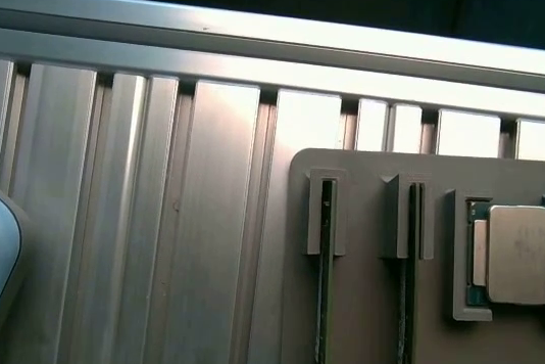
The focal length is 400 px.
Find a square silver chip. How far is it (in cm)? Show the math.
Position in the image: (530, 237)
Edge pixels: (530, 207), (530, 305)
Size in the image = 305 − 207 = 98 px
Real size ≈ 4.3 cm
Depth = focal length × real size / size in the image = 400 × 4.3 / 98 = 17.6 cm
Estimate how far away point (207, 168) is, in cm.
19.4
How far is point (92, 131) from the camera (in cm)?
19.5
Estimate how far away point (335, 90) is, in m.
0.198
